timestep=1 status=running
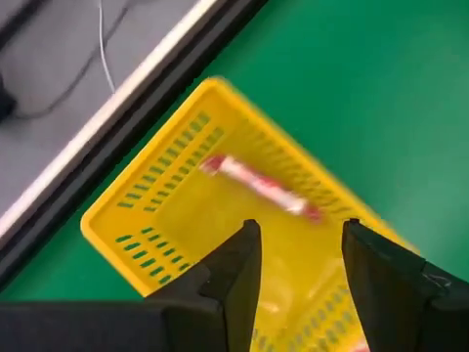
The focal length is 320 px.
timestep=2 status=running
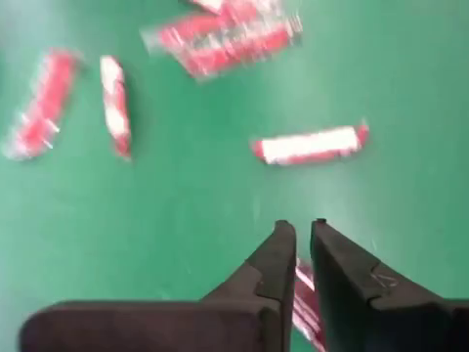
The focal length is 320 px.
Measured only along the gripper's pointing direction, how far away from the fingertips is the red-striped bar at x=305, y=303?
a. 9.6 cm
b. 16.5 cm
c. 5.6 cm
c
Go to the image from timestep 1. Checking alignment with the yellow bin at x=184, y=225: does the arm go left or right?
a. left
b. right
a
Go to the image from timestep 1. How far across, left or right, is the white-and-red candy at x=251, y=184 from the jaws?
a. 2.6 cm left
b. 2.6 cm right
a
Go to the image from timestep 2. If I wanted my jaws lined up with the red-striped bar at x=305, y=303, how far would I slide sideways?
0.8 cm right
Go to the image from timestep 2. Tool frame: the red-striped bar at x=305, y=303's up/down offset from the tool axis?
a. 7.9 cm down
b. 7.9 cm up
a
